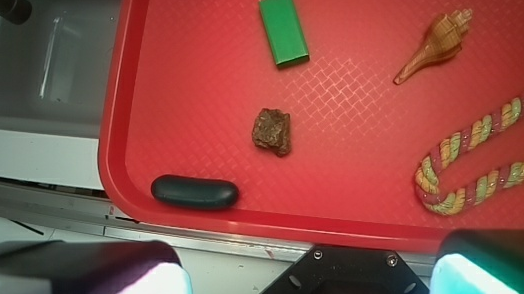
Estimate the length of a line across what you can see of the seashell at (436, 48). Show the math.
Physical span ≈ 2.8 cm
Edges: (423, 40), (451, 58)
Span in pixels = √((451 - 423)² + (58 - 40)²) = 33 px
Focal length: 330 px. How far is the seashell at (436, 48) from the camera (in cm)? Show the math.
Distance = focal length × physical span / span in pixels = 330 × 2.8 / 33 = 28.0 cm
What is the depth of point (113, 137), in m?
0.277
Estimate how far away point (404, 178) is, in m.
0.277
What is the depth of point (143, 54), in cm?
29.3
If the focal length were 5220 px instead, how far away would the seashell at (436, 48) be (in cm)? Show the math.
Distance = focal length × physical span / span in pixels = 5220 × 2.8 / 33 = 442.9 cm
